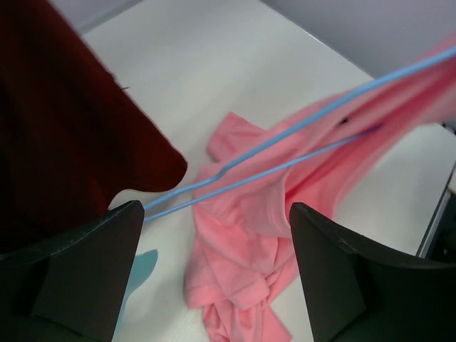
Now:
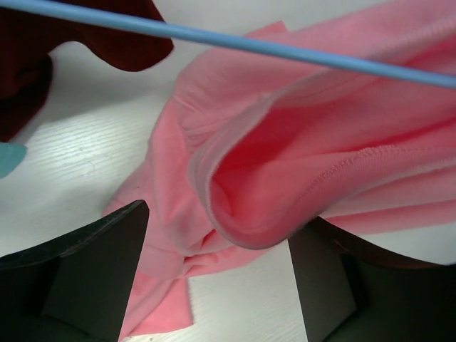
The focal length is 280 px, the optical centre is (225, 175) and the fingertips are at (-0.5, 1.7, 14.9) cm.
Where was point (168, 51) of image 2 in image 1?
[186, 167]
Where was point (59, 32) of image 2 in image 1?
[116, 189]
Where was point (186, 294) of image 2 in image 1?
[275, 318]
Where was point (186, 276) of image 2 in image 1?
[267, 304]
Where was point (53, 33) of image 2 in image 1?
[113, 191]
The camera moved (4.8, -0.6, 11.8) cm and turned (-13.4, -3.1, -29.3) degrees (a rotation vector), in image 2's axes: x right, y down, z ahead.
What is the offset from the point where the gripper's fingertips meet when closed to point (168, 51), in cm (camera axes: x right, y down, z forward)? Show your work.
Same point in image 1: (186, 167)
Lens distortion: small
Corrected for the turn = (186, 167) rotated by (13.4, 3.1, 29.3) degrees = (226, 88)
Shift in x = 226 − 168 = 58 px
Pixels from centre = 226 − 225 = 1 px
Depth = (focal length × move right − pixels from centre × move ahead) / shift = (280 × 4.8 − 1 × 11.8) / 58 = (1344 − 11.8) / 58 = 1332.2 / 58 = 23.0 cm
Right of the camera = (x − centre x) × depth / focal length = (168 − 225) × 23.0 / 280 = -4.7 cm
Down from the camera = (y − centre y) × depth / focal length = (51 − 175) × 23.0 / 280 = -10.2 cm
Offset = (right, down, depth) − fingertips = (-4.7, -10.2, 23.0) − (-0.5, 1.7, 14.9) = (-4.2, -11.9, 8.1) cm
Between the fingers? no
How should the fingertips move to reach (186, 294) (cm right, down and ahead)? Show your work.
Same point in image 1: (275, 318)
Lens distortion: small
Corrected for the turn = (275, 318) rotated by (13.4, 3.1, 29.3) degrees = (230, 255)
Shift in x = 230 − 186 = 44 px
Pixels from centre = 230 − 225 = 5 px
Depth = (focal length × move right − pixels from centre × move ahead) / shift = (280 × 4.8 − 5 × 11.8) / 44 = (1344 − 59) / 44 = 1285 / 44 = 29.2 cm
Right of the camera = (x − centre x) × depth / focal length = (186 − 225) × 29.2 / 280 = -4.1 cm
Down from the camera = (y − centre y) × depth / focal length = (294 − 175) × 29.2 / 280 = 12.4 cm
Offset = (right, down, depth) − fingertips = (-4.1, 12.4, 29.2) − (-0.5, 1.7, 14.9) = (-3.6, 10.7, 14.3) cm
Between the fingers? no
